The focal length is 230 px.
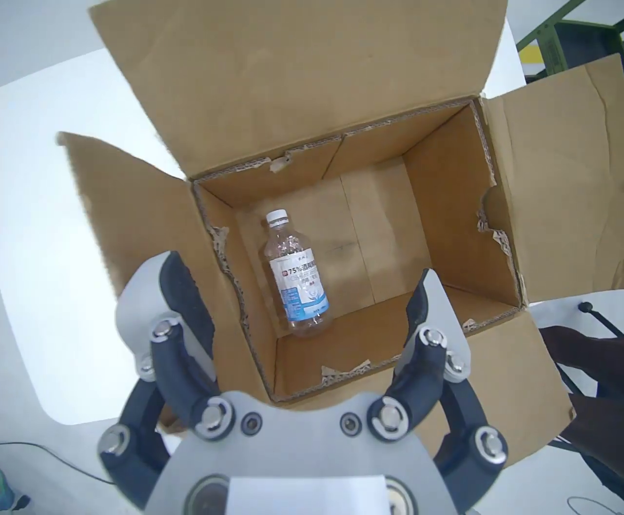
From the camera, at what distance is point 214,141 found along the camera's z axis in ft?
0.624

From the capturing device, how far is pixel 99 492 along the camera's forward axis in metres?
0.967

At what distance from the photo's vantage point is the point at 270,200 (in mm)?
370

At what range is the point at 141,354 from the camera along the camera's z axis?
0.085 meters

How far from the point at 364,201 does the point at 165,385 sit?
14.50 inches

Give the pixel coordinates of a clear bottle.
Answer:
(298, 278)

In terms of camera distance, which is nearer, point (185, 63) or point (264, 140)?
point (185, 63)

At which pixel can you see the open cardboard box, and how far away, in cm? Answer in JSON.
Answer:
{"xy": [492, 160], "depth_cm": 23.5}

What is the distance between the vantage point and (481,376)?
23.3 centimetres

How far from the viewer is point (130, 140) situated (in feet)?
1.135

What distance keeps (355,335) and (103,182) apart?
29.7 centimetres

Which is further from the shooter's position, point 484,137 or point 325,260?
point 325,260

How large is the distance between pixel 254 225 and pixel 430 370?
33.4 cm

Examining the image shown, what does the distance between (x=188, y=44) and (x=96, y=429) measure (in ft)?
4.937

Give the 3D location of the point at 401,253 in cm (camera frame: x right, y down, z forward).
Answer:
(16.6, -1.1, 39.2)

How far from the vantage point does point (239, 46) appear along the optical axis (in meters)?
0.147

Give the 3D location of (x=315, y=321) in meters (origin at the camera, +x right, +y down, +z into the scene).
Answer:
(0.017, 0.086, 0.328)

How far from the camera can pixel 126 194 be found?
0.402ft

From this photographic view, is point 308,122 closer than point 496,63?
Yes
